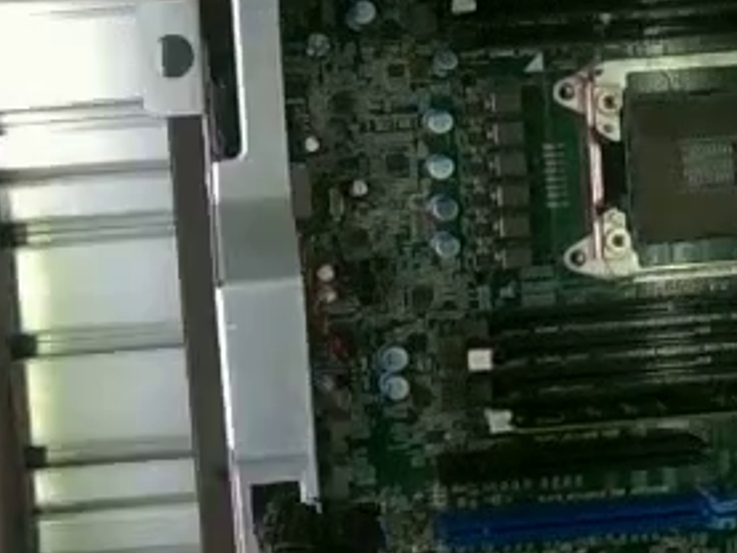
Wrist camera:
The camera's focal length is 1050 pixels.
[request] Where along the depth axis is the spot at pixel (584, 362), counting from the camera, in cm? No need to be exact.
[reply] 36 cm
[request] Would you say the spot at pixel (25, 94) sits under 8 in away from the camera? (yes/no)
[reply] No
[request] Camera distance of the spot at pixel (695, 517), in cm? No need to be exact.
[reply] 37 cm
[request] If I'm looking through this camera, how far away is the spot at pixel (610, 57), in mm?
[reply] 360 mm
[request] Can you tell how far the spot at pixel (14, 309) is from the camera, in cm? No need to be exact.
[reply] 36 cm
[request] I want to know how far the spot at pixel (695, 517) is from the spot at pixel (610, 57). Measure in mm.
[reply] 159 mm
